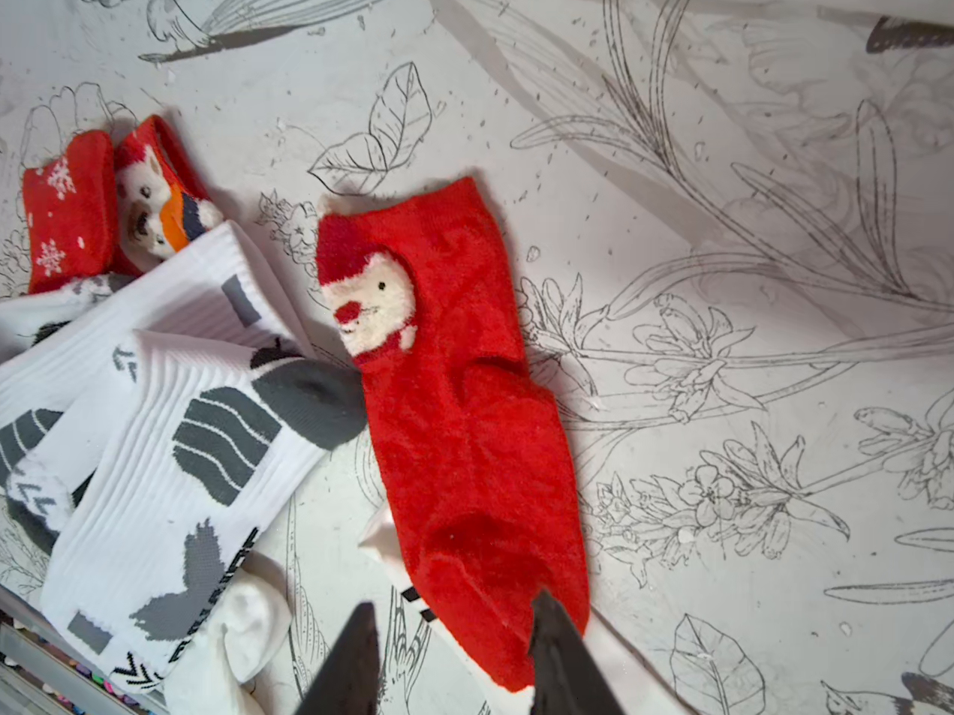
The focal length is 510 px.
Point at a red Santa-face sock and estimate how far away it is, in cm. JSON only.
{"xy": [470, 445], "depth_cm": 21.2}
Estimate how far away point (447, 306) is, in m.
0.217
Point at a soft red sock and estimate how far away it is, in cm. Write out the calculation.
Location: (70, 205)
Edges: (62, 156), (83, 277)
Size in the image = sqrt((83 - 62)^2 + (277 - 156)^2) = 123 px
Real size ≈ 5.9 cm
Distance = focal length * real size / size in the image = 510 * 5.9 / 123 = 24.5 cm
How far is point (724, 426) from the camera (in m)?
0.193
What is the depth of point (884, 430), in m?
0.176
